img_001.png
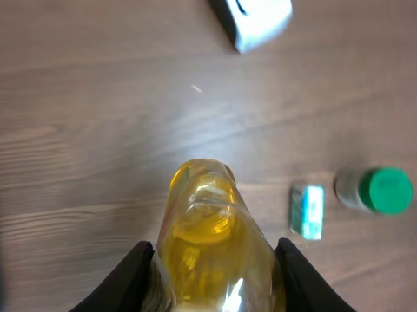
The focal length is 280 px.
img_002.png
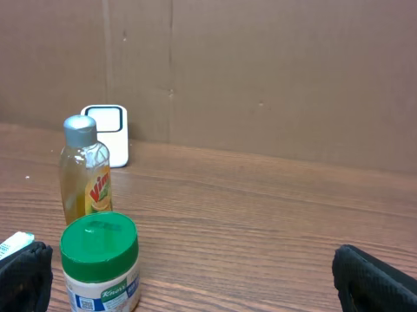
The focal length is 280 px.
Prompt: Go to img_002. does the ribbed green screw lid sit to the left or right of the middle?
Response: left

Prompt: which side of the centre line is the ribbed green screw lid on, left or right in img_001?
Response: right

